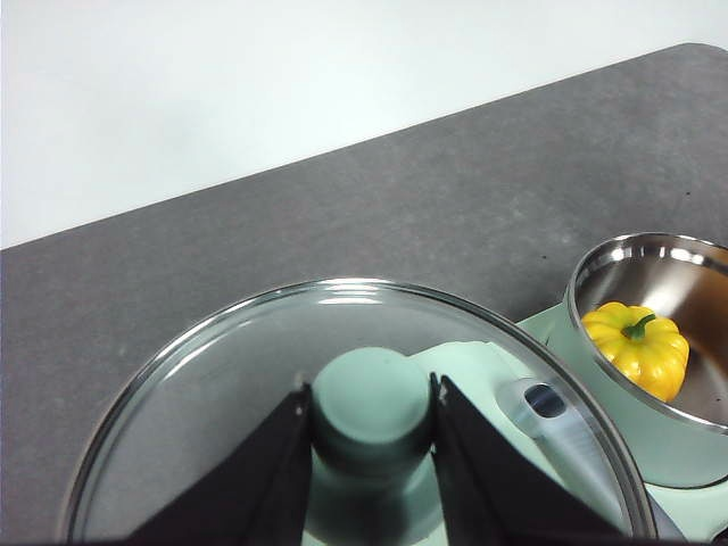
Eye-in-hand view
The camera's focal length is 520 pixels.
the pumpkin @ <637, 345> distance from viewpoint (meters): 0.352
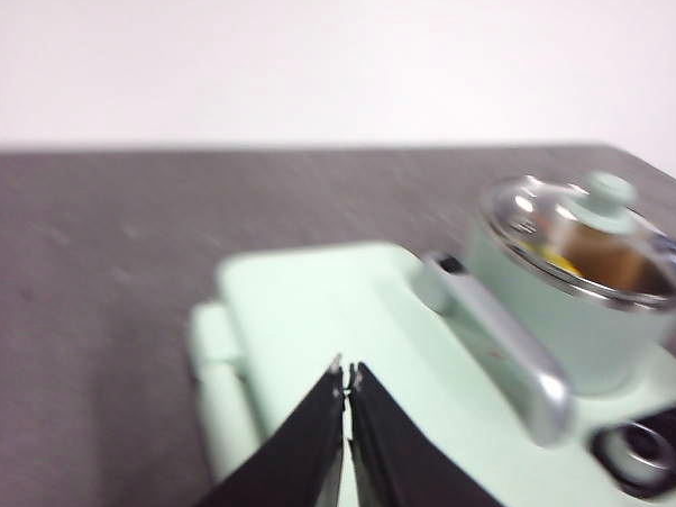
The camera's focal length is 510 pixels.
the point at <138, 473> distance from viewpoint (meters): 0.322
